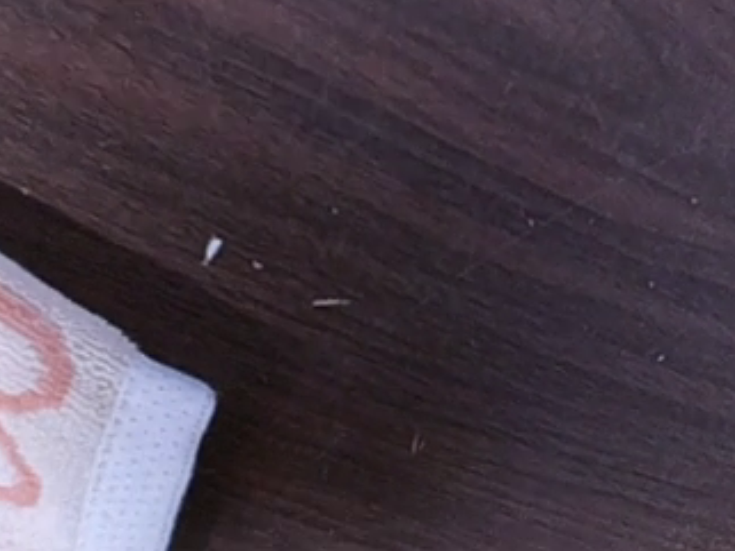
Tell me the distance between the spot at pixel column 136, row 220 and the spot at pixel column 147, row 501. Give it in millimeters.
49 mm

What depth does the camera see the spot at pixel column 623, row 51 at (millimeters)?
154 mm

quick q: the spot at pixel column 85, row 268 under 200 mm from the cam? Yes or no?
Yes

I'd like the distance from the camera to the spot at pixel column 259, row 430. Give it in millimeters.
141 mm

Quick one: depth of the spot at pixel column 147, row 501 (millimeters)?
119 mm

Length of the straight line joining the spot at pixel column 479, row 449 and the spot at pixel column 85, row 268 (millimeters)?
82 mm

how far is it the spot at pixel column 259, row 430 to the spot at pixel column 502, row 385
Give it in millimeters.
48 mm

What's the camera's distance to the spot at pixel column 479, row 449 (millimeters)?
151 mm

